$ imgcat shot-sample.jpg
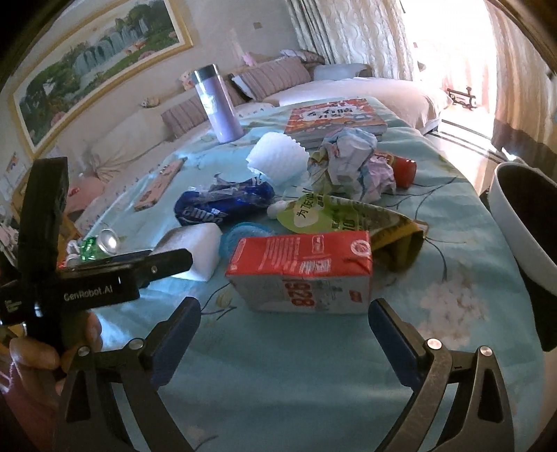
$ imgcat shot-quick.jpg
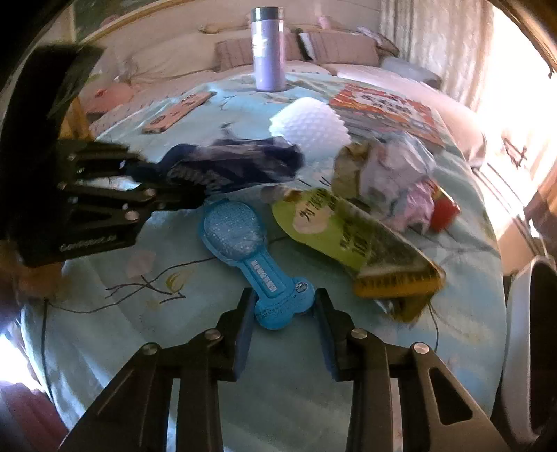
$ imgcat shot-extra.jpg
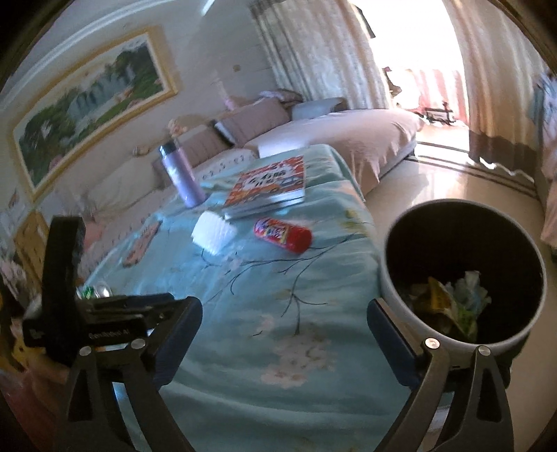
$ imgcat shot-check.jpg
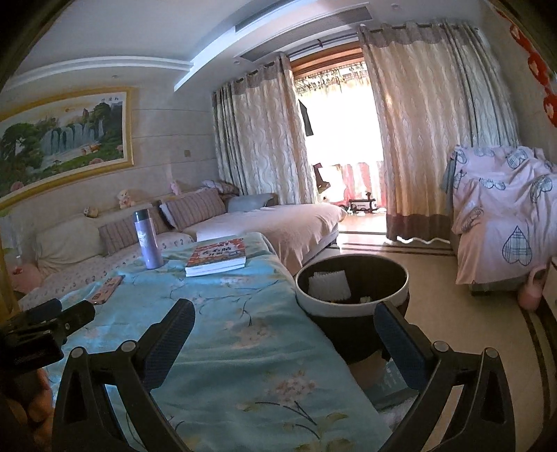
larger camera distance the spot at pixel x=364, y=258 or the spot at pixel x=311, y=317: The spot at pixel x=364, y=258
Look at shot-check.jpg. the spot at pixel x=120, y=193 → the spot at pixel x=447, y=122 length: 129.3 inches
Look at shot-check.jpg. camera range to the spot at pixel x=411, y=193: 64.9 inches
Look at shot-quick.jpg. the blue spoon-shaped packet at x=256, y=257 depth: 5.1 inches
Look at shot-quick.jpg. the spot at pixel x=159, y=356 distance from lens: 2.4 inches
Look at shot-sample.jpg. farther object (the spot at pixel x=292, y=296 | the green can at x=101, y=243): The green can at x=101, y=243
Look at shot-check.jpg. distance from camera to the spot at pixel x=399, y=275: 13.6 inches
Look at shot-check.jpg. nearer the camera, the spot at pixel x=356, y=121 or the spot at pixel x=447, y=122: The spot at pixel x=447, y=122
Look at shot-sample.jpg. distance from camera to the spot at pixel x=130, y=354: 2.2 inches
